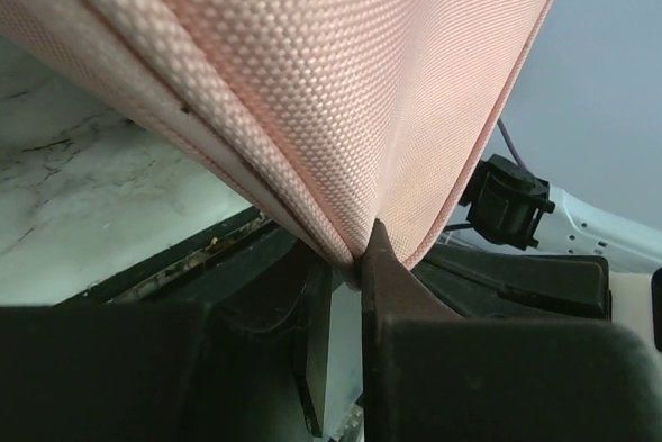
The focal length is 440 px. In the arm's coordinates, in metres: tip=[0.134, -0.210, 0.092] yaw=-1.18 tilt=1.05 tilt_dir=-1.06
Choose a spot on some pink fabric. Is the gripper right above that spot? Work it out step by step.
Pink fabric: at (328, 51)
Where the gripper would land: (169, 151)
Offset right in the picture ≈ -0.019 m (as if seen from straight overhead; perspective puts the point's pixel right of the landing spot)
Offset up in the picture ≈ 0.079 m
Picture right, in the arm's axes = (cos(yaw), sin(yaw)) = (cos(-1.18), sin(-1.18)) = (0.381, -0.925)
Picture up, in the arm's axes = (-sin(yaw), cos(yaw)) = (0.925, 0.381)
Move = offset right × picture right + offset up × picture up = -0.019 × (0.381, -0.925) + 0.079 × (0.925, 0.381) = (0.066, 0.048) m
New position = tip + move = (0.134, -0.210) + (0.066, 0.048) = (0.200, -0.162) m
Length of the move = √(0.066² + 0.048²) = 0.082 m
Lined up (within 0.02 m)? 0.082 ≥ 0.02, so no
